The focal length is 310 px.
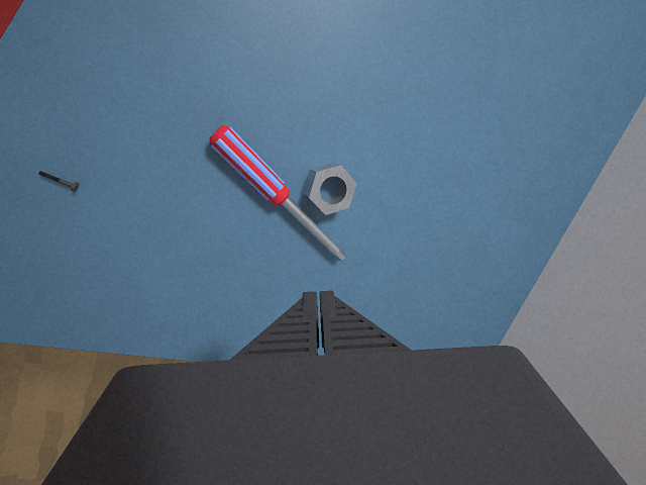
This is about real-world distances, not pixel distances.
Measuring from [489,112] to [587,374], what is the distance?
31.0 cm

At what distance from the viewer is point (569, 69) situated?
1.051ft

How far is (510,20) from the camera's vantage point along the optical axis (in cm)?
28.2

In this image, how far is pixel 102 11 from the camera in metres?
0.196

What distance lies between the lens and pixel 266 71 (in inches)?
9.27

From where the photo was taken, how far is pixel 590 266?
0.370 m

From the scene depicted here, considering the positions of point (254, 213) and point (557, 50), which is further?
point (557, 50)

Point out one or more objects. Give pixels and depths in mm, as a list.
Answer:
- nut [341,193]: 276 mm
- bolt [62,181]: 215 mm
- screwdriver [265,181]: 244 mm

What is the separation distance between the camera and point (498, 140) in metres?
0.323

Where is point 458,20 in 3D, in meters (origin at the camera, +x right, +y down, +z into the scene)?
(0.118, -0.193, 0.268)

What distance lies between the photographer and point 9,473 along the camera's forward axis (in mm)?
1221

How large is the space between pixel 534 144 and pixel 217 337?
394 mm

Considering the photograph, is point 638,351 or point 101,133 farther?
point 638,351

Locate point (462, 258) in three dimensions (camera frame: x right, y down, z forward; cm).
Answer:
(16.5, 1.9, 36.4)

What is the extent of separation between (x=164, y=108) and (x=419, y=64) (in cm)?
21.4

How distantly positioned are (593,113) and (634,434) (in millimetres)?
339

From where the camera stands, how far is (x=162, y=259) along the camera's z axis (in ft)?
0.848

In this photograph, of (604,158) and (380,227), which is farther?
(604,158)
